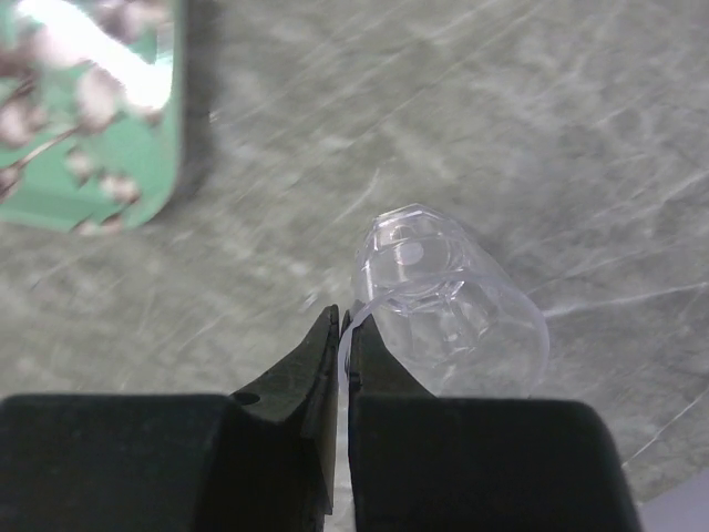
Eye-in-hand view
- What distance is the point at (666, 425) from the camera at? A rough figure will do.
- Approx. 25 cm.
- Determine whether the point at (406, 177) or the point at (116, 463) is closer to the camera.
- The point at (116, 463).
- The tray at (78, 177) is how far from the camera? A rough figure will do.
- Approx. 20 cm.
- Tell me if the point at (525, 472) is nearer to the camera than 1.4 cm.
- Nope.
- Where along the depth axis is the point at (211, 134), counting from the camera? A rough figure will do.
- Approx. 20 cm.
